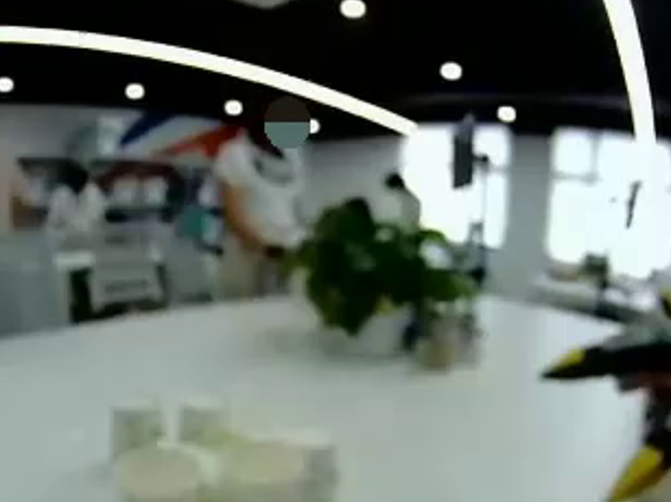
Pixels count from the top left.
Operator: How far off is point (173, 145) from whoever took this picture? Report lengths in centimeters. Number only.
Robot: 571.4
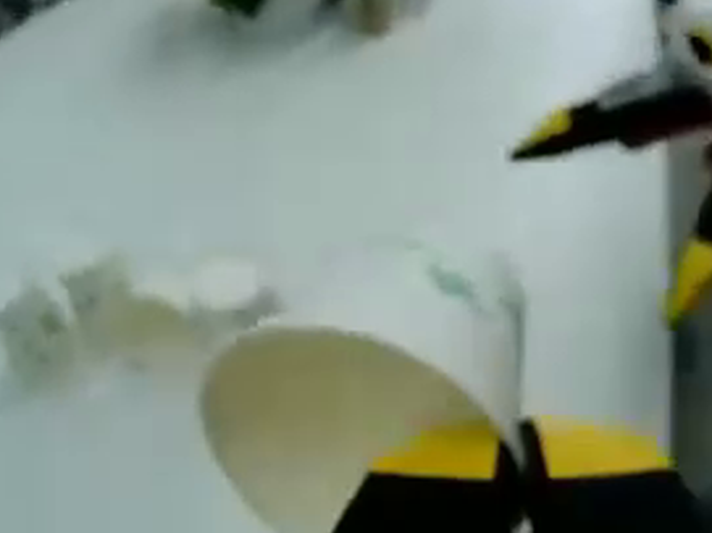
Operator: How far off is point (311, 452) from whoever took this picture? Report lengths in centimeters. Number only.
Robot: 11.5
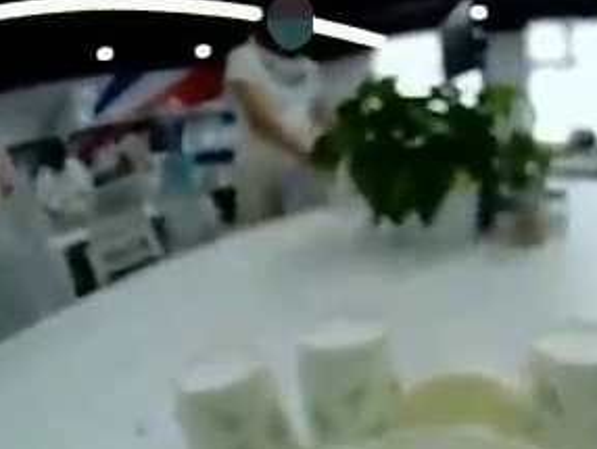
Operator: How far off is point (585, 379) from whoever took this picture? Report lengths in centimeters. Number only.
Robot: 16.0
